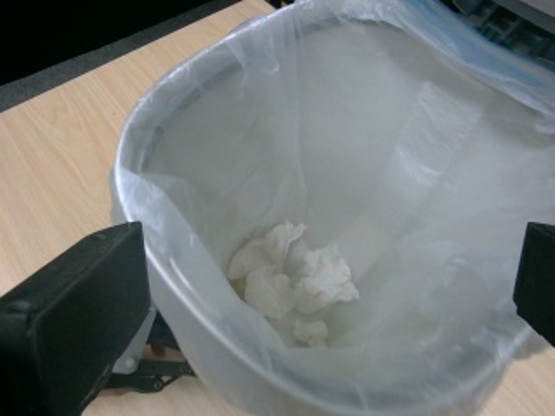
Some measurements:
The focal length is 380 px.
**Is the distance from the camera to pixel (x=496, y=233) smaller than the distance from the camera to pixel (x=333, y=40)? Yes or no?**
Yes

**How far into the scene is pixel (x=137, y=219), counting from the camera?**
Approximately 14.8 centimetres

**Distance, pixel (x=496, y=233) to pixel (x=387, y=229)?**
Approximately 14.1 centimetres

